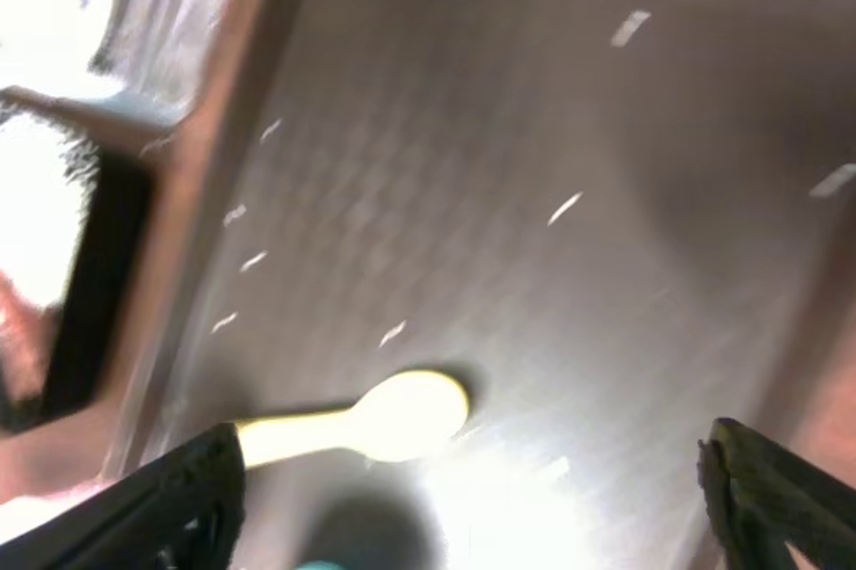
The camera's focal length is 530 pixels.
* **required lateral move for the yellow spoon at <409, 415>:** left
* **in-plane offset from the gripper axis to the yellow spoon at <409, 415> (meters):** left by 0.03; down by 0.09
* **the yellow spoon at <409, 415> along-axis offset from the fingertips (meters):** 0.12
